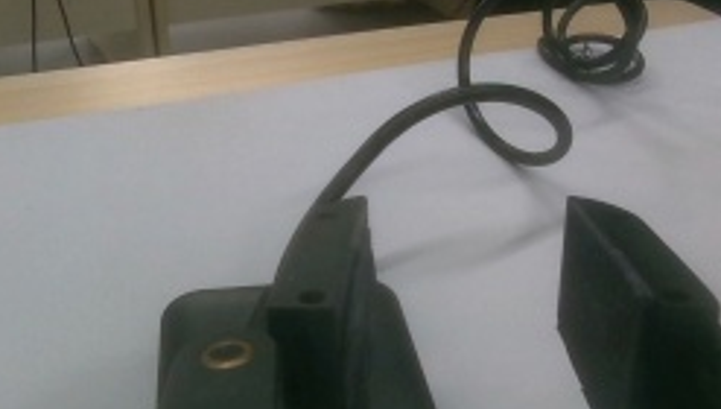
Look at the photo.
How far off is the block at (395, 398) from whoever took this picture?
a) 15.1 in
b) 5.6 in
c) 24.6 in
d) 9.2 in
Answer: b)
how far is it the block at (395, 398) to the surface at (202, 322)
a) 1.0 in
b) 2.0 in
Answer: b)
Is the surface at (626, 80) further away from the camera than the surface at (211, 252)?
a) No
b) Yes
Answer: b)
